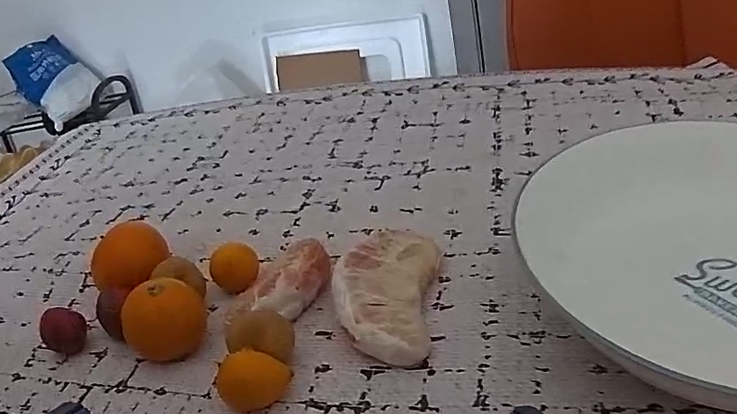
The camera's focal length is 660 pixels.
1. Do you think the small orange fruit seen at column 162, row 317 is too wide for the gripper fingers if they open to 20 millimetres? Answer in JSON.
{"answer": true}
2. In which direction, left or right, would the small orange fruit seen at column 162, row 317 need to slide to be horizontally centred in this wrist-camera image? Answer in JSON.
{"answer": "right"}
3. Keeping the camera still, which direction would the small red fruit seen at column 60, row 329 have to move to be centred left-to-right in the image? Answer left or right. Answer in JSON.
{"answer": "right"}
